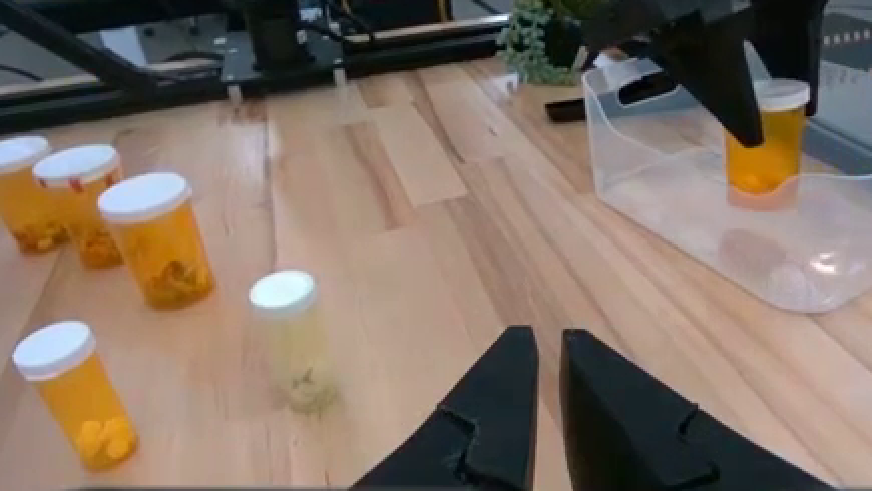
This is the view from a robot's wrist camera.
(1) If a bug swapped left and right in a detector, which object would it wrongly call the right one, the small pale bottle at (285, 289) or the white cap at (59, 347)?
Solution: the white cap
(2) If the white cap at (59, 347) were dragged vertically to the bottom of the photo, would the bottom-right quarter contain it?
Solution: no
